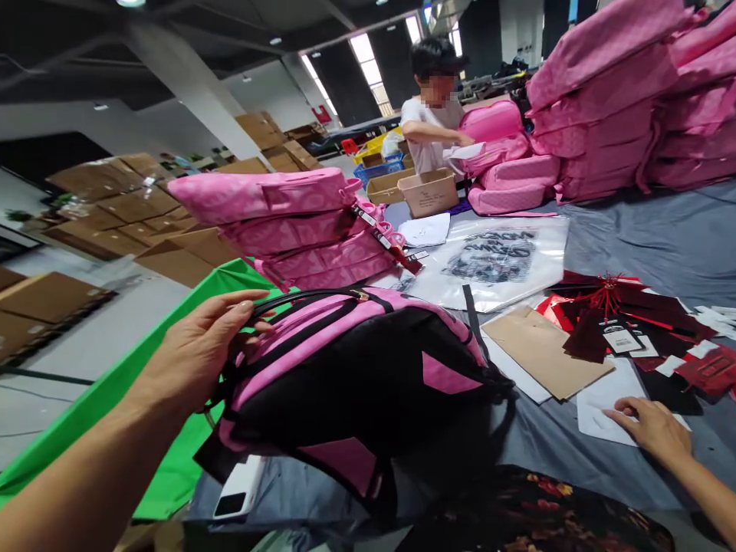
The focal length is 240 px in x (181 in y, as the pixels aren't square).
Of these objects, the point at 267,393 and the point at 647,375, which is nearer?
the point at 267,393

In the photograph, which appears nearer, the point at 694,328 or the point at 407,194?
the point at 694,328

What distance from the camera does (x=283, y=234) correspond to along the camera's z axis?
89.6cm

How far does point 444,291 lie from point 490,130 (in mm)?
1032

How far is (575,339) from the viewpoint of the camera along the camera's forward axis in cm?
46.3

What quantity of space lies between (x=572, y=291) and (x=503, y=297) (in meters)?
0.196

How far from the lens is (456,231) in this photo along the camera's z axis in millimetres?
1051

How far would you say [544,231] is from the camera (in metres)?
0.786

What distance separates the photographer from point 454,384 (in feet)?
1.080

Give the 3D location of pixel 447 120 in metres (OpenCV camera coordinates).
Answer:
(0.402, -1.044, 1.159)

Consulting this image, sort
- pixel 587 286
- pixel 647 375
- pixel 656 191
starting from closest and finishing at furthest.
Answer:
pixel 647 375
pixel 587 286
pixel 656 191

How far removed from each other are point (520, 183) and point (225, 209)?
3.647 feet

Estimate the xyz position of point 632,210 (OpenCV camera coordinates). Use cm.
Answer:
(103.2, -34.8, 71.8)

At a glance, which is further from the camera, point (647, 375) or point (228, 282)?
point (228, 282)

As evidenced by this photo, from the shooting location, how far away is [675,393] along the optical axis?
32.7 centimetres

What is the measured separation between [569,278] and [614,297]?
16.1 centimetres

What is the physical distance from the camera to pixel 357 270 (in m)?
1.009

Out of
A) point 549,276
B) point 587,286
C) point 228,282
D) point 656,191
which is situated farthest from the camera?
point 228,282

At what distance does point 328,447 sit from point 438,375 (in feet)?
0.499

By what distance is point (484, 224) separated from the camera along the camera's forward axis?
1.023 metres

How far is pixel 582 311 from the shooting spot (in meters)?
0.482

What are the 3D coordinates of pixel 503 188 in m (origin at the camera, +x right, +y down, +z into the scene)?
(0.608, -0.528, 0.974)

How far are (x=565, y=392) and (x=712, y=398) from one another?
25.7 cm
